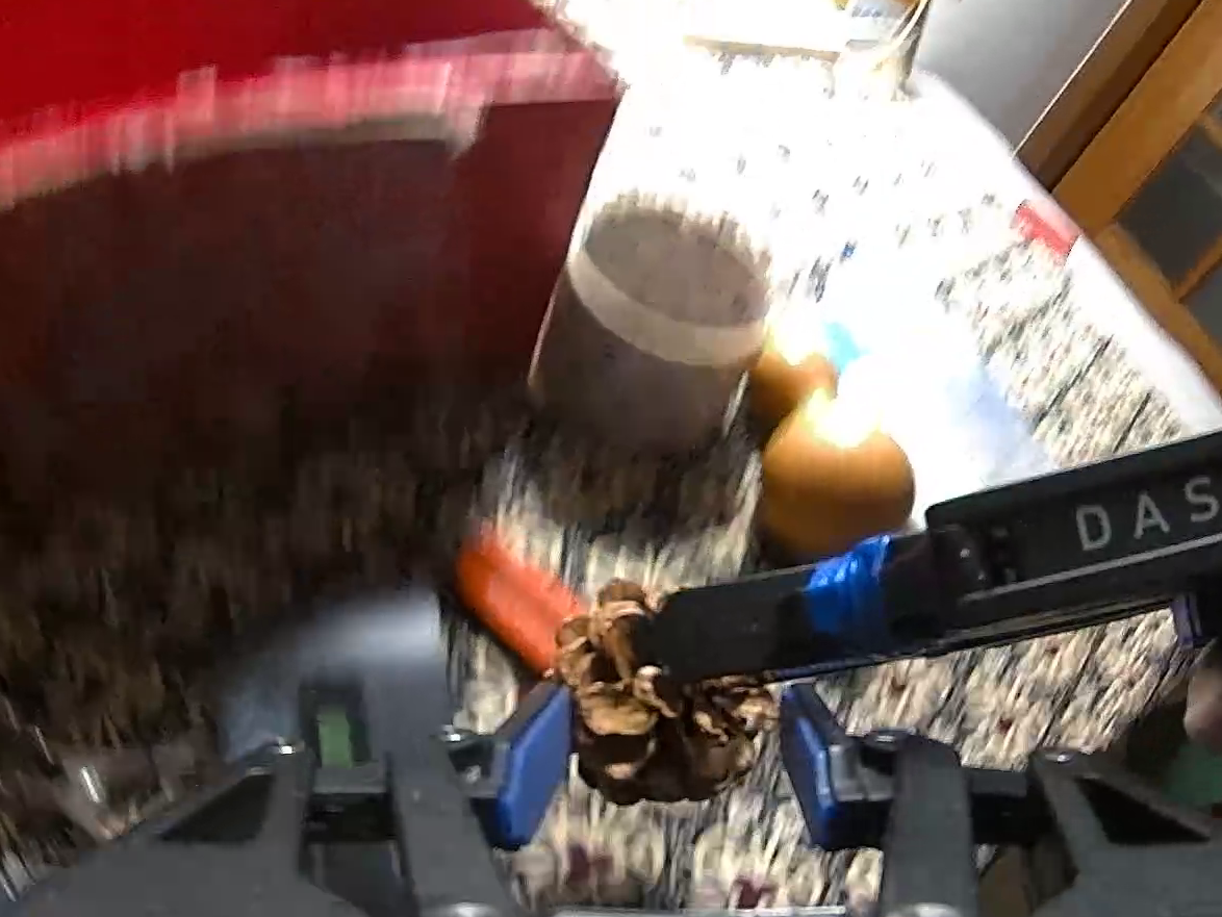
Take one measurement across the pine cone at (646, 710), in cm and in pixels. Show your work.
Physical size ≈ 4.6 cm
Opposite edges: (557, 634), (730, 782)
Apparent size = √((730 − 557)² + (782 − 634)²) = 228 px
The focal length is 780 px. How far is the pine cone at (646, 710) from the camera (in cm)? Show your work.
Depth = focal length × physical size ÷ apparent size = 780 × 4.6 ÷ 228 = 15.7 cm
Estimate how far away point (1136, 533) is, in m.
0.095
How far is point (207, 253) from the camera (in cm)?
15.4
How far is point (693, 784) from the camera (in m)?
0.150
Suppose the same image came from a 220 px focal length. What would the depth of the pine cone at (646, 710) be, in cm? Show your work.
Depth = focal length × physical size ÷ apparent size = 220 × 4.6 ÷ 228 = 4.4 cm
